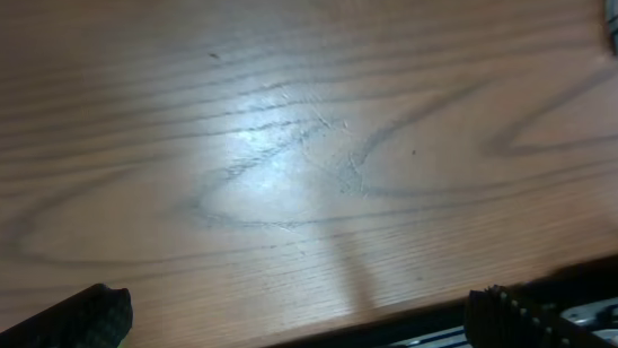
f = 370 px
Operator: the camera and the spot at pixel (31, 119) less than 0.08 m apart? Answer yes or no.
Robot: no
Operator: Which lies at a shorter distance from the camera: the spot at pixel (398, 18) or the spot at pixel (496, 78)? Answer in a sentence.
Robot: Of the spot at pixel (398, 18) and the spot at pixel (496, 78), nearest the camera position is the spot at pixel (398, 18).
Operator: What distance is there between the spot at pixel (104, 24) and the spot at pixel (141, 6) (meters)? Answer in a sentence.
Robot: The direct distance between the spot at pixel (104, 24) and the spot at pixel (141, 6) works out to 0.018 m.
Operator: I want to know how far the spot at pixel (104, 24) is from the camera. (in meters) Answer in a sentence.
Robot: The spot at pixel (104, 24) has a depth from the camera of 0.154 m.
Operator: Is the gap between the camera and the spot at pixel (576, 172) smaller than 0.6 m? Answer yes or no.
Robot: yes
Operator: 0.35 m: is the spot at pixel (597, 112) farther than that from the camera? Answer yes or no.
Robot: no
Operator: What's the distance to the spot at pixel (141, 6) from the camera position (meters)? Answer in a sentence.
Robot: The distance between the lens and the spot at pixel (141, 6) is 0.152 m.
Operator: If you stretched a string from the spot at pixel (496, 78) straight to the spot at pixel (576, 172), how long would it be (meters)? Answer in a sentence.
Robot: The 3D distance between the spot at pixel (496, 78) and the spot at pixel (576, 172) comes to 0.108 m.
